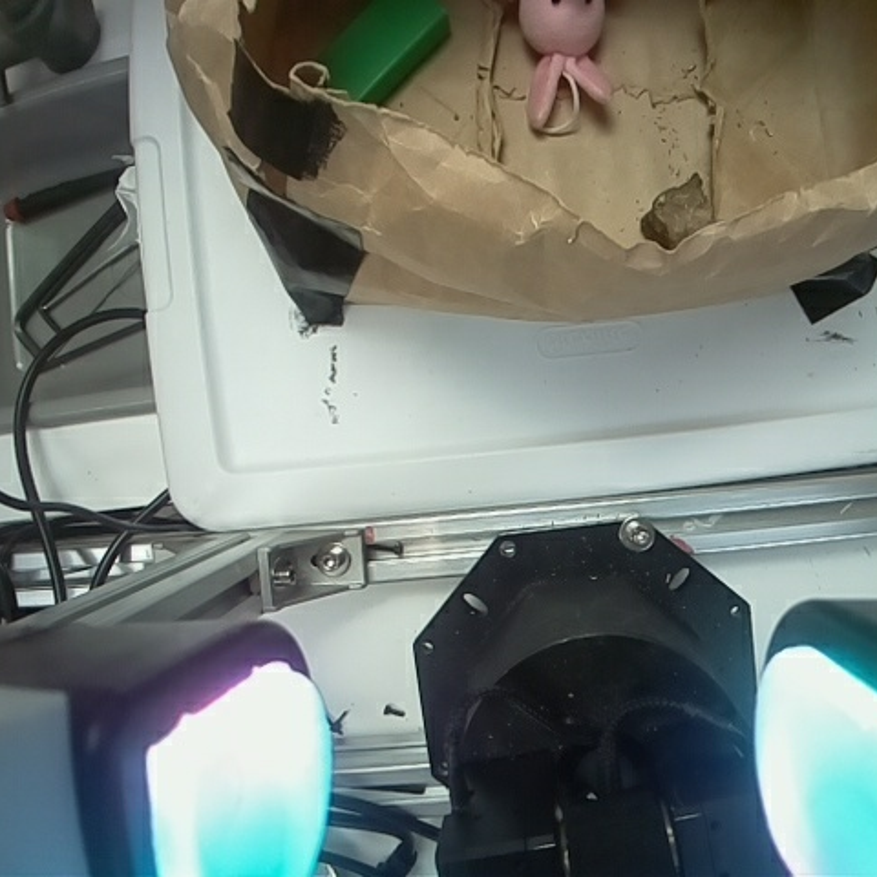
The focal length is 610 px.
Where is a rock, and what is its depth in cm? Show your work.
Pixel: (682, 209)
Edge pixels: (643, 235), (705, 194)
Span in the image = √((705 − 643)² + (235 − 194)²) = 74 px
Real span ≈ 3.2 cm
Distance = focal length × real span / span in the image = 610 × 3.2 / 74 = 26.4 cm
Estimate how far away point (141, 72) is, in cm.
26.9
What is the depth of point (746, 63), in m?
0.273
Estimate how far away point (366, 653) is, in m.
0.266
